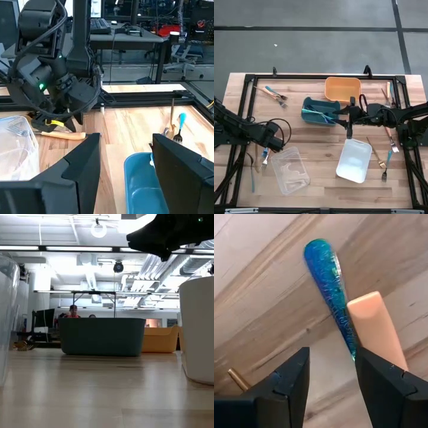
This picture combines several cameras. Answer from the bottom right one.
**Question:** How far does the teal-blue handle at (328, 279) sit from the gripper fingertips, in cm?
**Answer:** 4.5

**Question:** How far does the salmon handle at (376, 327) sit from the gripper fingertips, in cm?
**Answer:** 2.8

